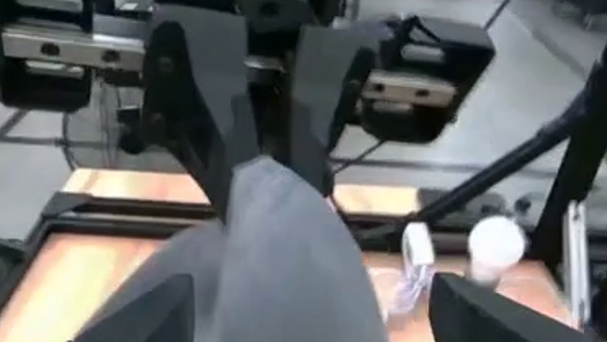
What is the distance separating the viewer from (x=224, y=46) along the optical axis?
0.169m

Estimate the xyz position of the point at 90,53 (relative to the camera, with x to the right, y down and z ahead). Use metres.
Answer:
(-0.073, -0.040, 0.178)

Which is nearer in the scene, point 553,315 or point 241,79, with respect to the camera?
point 241,79

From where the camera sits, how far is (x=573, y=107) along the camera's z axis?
692 millimetres

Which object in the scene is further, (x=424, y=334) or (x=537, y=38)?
(x=537, y=38)

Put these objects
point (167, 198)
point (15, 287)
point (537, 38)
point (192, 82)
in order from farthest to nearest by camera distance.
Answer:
point (537, 38), point (167, 198), point (15, 287), point (192, 82)

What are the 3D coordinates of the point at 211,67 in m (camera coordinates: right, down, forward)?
(-0.029, -0.032, 0.167)

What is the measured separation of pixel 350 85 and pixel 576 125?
0.599 meters

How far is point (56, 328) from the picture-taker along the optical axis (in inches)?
23.74

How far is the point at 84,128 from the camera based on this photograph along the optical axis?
79.65 inches

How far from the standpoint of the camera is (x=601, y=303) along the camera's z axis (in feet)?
2.702

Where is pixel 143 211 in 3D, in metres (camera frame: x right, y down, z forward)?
(-0.249, 0.063, 0.800)

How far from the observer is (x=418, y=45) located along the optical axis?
0.706 ft

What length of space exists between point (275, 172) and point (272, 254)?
29 millimetres

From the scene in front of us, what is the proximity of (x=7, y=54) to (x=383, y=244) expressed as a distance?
2.165 ft

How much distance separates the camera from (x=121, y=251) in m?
0.734

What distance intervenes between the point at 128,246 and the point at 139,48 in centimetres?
61.5

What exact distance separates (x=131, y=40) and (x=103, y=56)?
0.011 metres

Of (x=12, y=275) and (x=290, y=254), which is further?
(x=12, y=275)

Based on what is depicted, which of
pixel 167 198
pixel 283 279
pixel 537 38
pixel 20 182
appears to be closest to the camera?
pixel 283 279

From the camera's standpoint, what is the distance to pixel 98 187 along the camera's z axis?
858 millimetres

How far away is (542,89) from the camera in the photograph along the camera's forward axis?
3.600 meters
